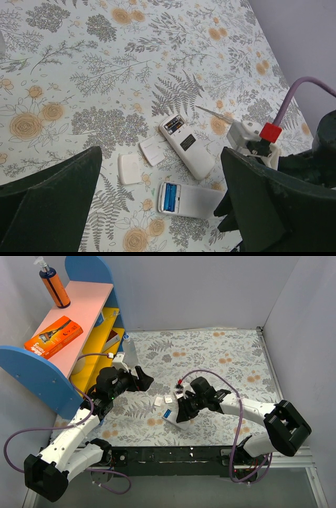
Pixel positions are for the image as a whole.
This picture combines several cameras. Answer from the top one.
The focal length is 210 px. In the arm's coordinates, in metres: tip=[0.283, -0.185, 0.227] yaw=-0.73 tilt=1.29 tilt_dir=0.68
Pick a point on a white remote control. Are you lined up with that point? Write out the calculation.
White remote control: pixel (202, 200)
Going straight down, the gripper lands at: (99, 182)
Error right in the image ≈ 0.184 m
Error up in the image ≈ -0.024 m
Image right, in the arm's axes = (cos(yaw), sin(yaw)) = (cos(-0.73), sin(-0.73)) = (0.745, -0.667)
Image up, in the arm's axes = (-sin(yaw), cos(yaw)) = (0.667, 0.745)
Move = error right * image right + error up * image up = 0.184 * (0.745, -0.667) + (-0.024) * (0.667, 0.745) = (0.121, -0.141) m
New position = tip + move = (0.283, -0.185) + (0.121, -0.141) = (0.404, -0.326) m
Distance to move = sqrt(0.121^2 + (-0.141)^2) = 0.186 m
Lined up (within 0.02 m)? 0.186 >= 0.02, so no
